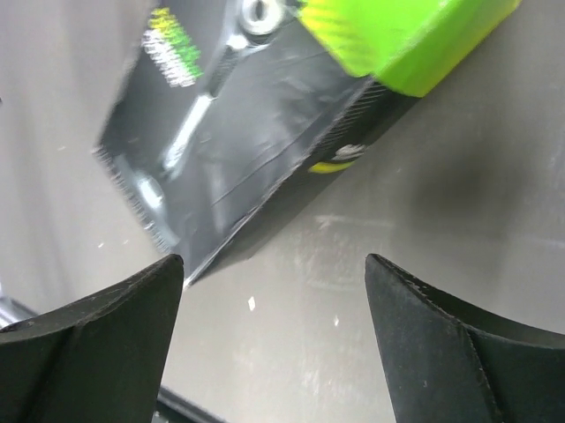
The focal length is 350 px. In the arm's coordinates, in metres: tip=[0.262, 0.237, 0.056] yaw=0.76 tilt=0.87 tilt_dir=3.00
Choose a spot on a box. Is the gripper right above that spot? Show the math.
Box: at (252, 99)
Where the gripper would land: (325, 236)
Gap right in the image ≈ -0.003 m
Gap up in the image ≈ 0.066 m
Image right, in the arm's axes = (cos(yaw), sin(yaw)) = (cos(0.76), sin(0.76)) = (0.725, 0.689)
Image up, in the arm's axes = (-sin(yaw), cos(yaw)) = (-0.689, 0.725)
Move = gap right × image right + gap up × image up = -0.003 × (0.725, 0.689) + 0.066 × (-0.689, 0.725) = (-0.048, 0.046) m
New position = tip + move = (0.262, 0.237) + (-0.048, 0.046) = (0.214, 0.283) m
Distance to move = √((-0.048)² + 0.046²) = 0.066 m
Lined up (within 0.02 m)? 0.066 ≥ 0.02, so no
